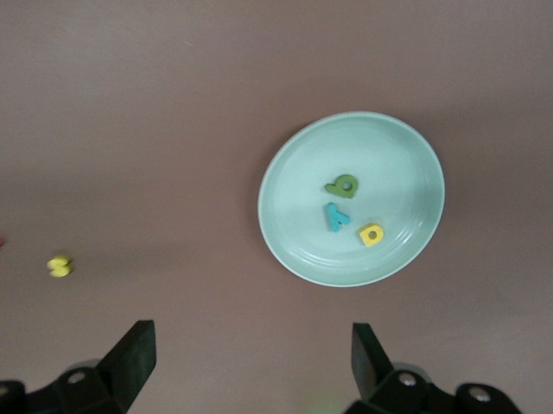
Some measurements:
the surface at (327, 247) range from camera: 0.397 m
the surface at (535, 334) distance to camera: 0.459 m
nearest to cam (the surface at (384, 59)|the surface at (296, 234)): The surface at (384, 59)
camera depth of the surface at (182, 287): 0.419 m
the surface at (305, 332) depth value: 0.450 m
